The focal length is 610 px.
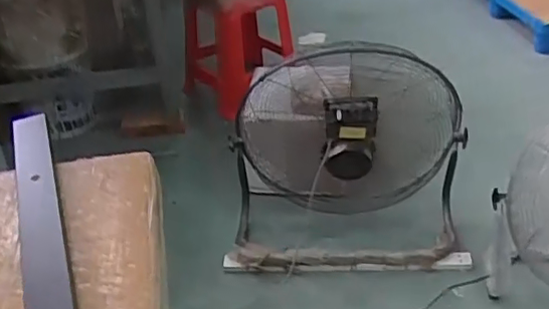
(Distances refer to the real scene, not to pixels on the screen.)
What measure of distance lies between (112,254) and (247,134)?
3.613 feet

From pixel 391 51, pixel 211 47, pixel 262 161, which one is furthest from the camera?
pixel 211 47

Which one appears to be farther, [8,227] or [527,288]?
[527,288]

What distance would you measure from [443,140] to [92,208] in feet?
3.92

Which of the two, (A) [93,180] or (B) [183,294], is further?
(B) [183,294]

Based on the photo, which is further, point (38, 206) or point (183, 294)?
point (183, 294)

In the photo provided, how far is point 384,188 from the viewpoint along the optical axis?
1.67 meters

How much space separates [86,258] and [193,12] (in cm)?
164.7

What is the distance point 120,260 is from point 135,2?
1873 millimetres

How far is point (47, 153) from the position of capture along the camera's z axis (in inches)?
23.85

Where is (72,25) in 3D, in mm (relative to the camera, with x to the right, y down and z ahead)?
(-553, -354, 1680)

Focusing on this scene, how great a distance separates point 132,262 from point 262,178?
1188 mm

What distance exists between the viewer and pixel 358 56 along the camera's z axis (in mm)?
1350

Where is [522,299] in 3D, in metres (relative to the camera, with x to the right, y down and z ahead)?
(0.566, 0.332, 1.377)

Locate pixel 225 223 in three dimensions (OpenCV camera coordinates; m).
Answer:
(-0.142, 0.201, 1.776)

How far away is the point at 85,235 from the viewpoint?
544 mm

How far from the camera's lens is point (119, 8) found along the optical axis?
7.684 feet

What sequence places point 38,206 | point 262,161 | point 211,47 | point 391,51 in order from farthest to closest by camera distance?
point 211,47 → point 262,161 → point 391,51 → point 38,206

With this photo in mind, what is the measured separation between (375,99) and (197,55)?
110.1cm

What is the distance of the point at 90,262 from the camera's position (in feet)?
1.70

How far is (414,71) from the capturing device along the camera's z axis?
1.39m

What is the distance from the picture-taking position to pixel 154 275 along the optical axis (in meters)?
0.50

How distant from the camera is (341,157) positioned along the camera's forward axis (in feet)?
4.95
